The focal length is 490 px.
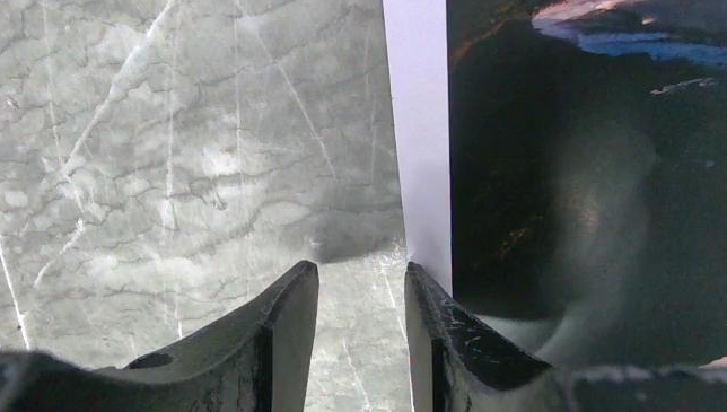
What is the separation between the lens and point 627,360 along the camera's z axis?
0.14 meters

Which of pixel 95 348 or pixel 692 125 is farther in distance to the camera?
pixel 95 348

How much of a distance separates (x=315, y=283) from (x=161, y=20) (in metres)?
0.09

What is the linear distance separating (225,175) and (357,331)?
0.223 feet

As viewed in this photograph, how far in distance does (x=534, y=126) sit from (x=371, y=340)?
0.09 metres

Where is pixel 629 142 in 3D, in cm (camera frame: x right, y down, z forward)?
(6.4, -1.5, 11.4)

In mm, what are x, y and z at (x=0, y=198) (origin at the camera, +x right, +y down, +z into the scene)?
(-133, -3, 181)

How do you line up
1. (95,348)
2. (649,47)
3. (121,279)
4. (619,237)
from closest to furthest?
(649,47)
(619,237)
(121,279)
(95,348)

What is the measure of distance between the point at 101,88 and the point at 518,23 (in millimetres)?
122

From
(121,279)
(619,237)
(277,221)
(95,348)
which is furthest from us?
(95,348)

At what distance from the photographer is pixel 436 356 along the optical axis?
3.22 inches

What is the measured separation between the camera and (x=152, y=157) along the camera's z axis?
15.7 cm

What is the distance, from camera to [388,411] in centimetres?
18.0

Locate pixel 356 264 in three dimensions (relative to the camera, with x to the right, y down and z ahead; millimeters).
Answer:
(-2, 19, 155)

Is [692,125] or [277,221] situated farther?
[277,221]

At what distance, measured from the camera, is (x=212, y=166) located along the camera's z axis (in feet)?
0.50

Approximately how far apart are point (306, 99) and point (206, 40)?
0.105ft

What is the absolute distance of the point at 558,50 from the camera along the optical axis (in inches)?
4.33

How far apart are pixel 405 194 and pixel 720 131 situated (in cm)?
7.8

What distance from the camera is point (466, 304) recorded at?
5.79 inches

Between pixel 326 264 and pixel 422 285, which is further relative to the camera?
pixel 326 264

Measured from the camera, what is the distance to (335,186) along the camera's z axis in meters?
0.14

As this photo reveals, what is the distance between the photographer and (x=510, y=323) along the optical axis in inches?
5.72
